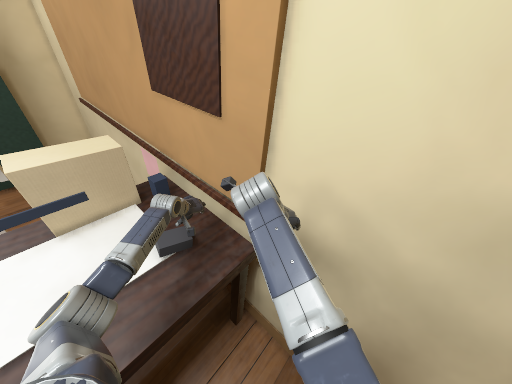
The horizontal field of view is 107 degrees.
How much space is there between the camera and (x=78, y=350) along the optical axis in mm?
218

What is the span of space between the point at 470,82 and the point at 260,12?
0.441m

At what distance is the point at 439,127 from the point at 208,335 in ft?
4.979

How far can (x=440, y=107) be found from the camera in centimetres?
34.3

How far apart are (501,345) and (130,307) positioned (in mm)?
983

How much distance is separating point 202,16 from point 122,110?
42.80 inches

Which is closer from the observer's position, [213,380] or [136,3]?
[136,3]

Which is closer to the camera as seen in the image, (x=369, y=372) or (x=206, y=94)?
(x=369, y=372)

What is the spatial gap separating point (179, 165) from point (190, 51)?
64.4 centimetres

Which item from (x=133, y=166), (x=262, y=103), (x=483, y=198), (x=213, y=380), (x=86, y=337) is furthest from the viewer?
(x=133, y=166)

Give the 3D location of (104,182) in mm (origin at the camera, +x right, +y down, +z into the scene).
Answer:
(-662, -42, 836)

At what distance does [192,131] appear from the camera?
85.2cm

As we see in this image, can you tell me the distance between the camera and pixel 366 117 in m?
0.424

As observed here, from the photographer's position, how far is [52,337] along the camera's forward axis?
0.258 meters

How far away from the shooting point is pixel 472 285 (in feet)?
1.384

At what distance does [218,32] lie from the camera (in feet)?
1.782

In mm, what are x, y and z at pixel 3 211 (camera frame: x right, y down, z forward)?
(-2488, 192, 1884)

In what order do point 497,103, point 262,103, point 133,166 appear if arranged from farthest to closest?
point 133,166, point 262,103, point 497,103

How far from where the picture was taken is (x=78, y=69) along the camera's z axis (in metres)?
1.609

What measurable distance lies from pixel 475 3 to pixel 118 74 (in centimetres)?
146.6

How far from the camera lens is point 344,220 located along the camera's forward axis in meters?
0.565

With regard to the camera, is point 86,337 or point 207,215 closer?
point 86,337

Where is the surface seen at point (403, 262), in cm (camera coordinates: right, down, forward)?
(38.7, 18.5, 50.1)
